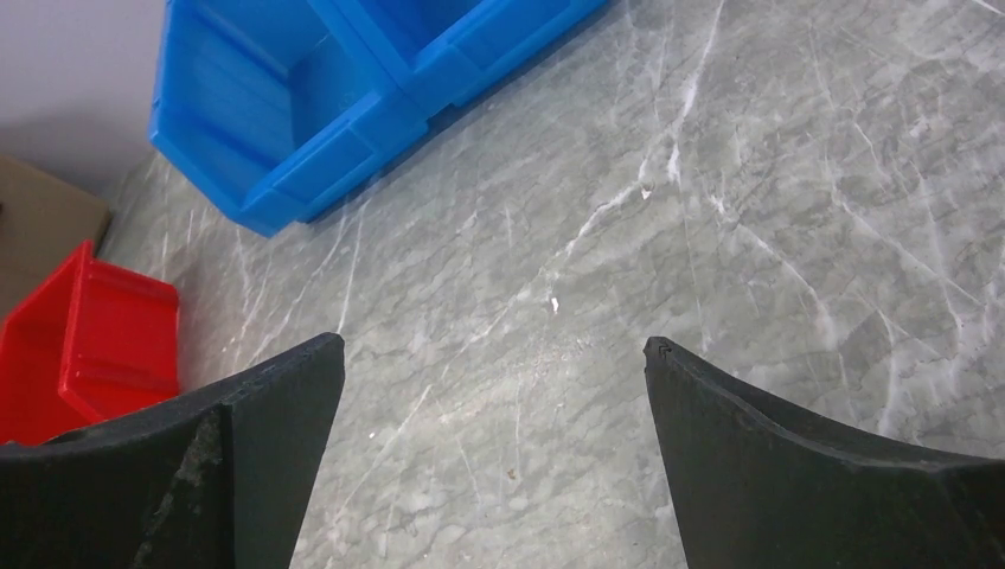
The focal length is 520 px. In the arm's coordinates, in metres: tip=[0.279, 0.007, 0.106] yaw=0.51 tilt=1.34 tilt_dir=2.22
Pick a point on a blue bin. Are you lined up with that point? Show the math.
Blue bin: at (283, 115)
Where the gripper would land if lowered straight down: (613, 407)
Offset right in the picture ~ -0.277 m
Offset up in the picture ~ 0.281 m
Picture right, in the arm's axes = (cos(yaw), sin(yaw)) = (cos(0.51), sin(0.51)) = (0.873, 0.488)
Picture up, in the arm's axes = (-sin(yaw), cos(yaw)) = (-0.488, 0.873)
Move = offset right * picture right + offset up * picture up = -0.277 * (0.873, 0.488) + 0.281 * (-0.488, 0.873) = (-0.379, 0.110) m
Target = tip + move = (0.279, 0.007) + (-0.379, 0.110) = (-0.100, 0.117) m
Length of the move = sqrt((-0.379)**2 + 0.110**2) = 0.395 m
Lined up (within 0.02 m)? 0.395 >= 0.02, so no
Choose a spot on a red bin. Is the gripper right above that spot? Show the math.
Red bin: at (89, 334)
Where the gripper would land if lowered straight down: (613, 407)
Offset right in the picture ~ -0.361 m
Offset up in the picture ~ 0.074 m
Picture right, in the arm's axes = (cos(yaw), sin(yaw)) = (cos(0.51), sin(0.51)) = (0.873, 0.488)
Picture up, in the arm's axes = (-sin(yaw), cos(yaw)) = (-0.488, 0.873)
Move = offset right * picture right + offset up * picture up = -0.361 * (0.873, 0.488) + 0.074 * (-0.488, 0.873) = (-0.351, -0.112) m
Target = tip + move = (0.279, 0.007) + (-0.351, -0.112) = (-0.072, -0.105) m
Length of the move = sqrt((-0.351)**2 + (-0.112)**2) = 0.368 m
Lined up (within 0.02 m)? 0.368 >= 0.02, so no
